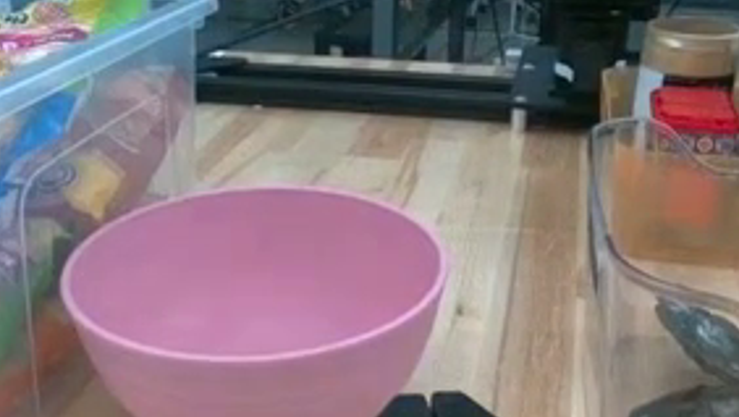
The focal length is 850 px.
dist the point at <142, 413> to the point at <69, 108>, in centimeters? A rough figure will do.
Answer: About 12 centimeters.
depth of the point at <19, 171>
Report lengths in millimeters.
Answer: It's about 309 millimeters away.
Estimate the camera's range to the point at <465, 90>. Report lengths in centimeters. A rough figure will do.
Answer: I'd say 79 centimeters.
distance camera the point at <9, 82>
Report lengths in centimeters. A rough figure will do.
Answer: Close to 28 centimeters.
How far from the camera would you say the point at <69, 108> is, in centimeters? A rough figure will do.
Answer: Roughly 33 centimeters from the viewpoint.
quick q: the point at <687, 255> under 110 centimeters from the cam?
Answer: Yes
